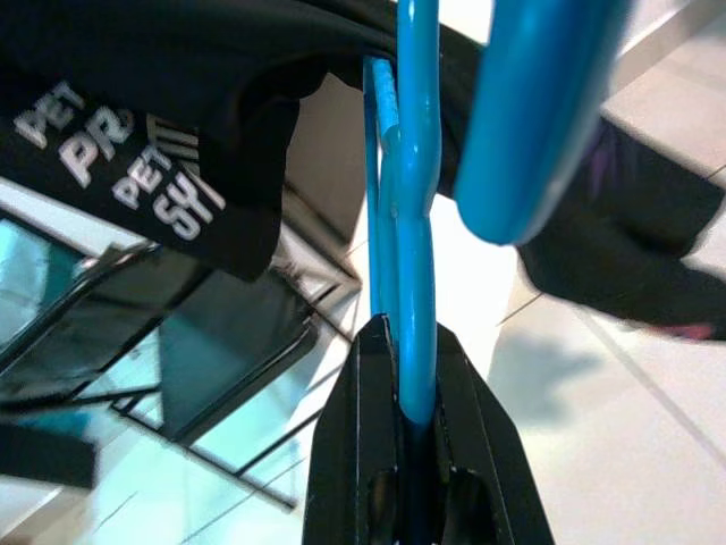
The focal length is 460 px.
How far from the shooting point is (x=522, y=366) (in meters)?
0.865

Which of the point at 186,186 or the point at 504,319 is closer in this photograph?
the point at 186,186

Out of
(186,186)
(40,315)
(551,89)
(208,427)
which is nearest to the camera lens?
(551,89)

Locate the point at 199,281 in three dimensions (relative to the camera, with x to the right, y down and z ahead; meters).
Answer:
(-0.259, 0.026, 0.729)

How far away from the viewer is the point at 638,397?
0.735m

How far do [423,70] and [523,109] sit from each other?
0.020 meters

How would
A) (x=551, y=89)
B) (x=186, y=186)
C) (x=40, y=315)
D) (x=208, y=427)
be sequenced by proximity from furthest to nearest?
(x=208, y=427) > (x=40, y=315) > (x=186, y=186) > (x=551, y=89)

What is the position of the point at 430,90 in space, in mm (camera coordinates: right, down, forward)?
(12, -29, 77)

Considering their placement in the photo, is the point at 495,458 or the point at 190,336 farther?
the point at 190,336

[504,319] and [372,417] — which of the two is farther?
[504,319]

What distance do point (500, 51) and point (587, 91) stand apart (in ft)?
0.046

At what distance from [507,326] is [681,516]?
39.2 centimetres

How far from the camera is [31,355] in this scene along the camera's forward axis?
58.6 cm

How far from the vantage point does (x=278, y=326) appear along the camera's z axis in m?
0.803

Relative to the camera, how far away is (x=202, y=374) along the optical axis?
0.838 metres

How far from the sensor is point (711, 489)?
633 millimetres

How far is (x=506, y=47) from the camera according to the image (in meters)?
0.062

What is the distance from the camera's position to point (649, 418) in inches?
28.08

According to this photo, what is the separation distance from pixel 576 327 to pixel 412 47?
873 millimetres

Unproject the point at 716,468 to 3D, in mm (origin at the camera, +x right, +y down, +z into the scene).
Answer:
(498, 286, 642)

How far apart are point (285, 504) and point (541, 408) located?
1.924 feet

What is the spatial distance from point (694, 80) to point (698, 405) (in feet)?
2.134

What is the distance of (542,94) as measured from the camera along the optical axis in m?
0.064
